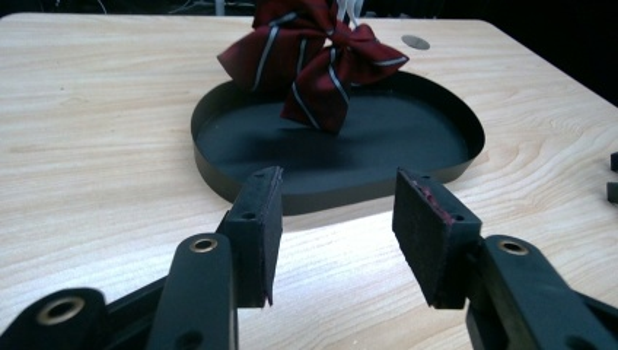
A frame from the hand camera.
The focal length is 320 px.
1. Can you tell if pixel column 360, row 126 is closer to the camera than pixel column 222, row 193?
A) Yes
B) No
B
2. Tell which is farther away: pixel column 67, row 120 or pixel column 2, row 194.
A) pixel column 2, row 194
B) pixel column 67, row 120
B
3. i need the depth for pixel column 382, row 270
A) 0.354 metres
B) 0.238 metres
B
4. Which one's nearer, pixel column 372, row 253 or pixel column 241, row 318?
A) pixel column 372, row 253
B) pixel column 241, row 318
B
